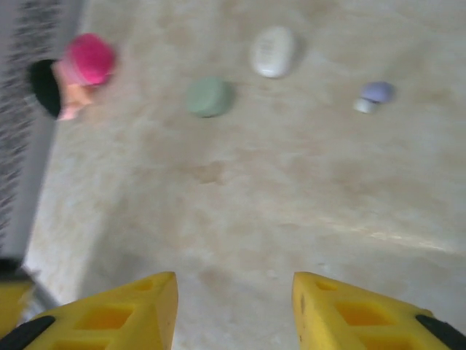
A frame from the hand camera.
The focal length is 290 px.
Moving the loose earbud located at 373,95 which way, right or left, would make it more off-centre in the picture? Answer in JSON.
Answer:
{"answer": "right"}
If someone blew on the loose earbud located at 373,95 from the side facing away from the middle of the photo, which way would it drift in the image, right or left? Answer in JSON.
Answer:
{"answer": "left"}
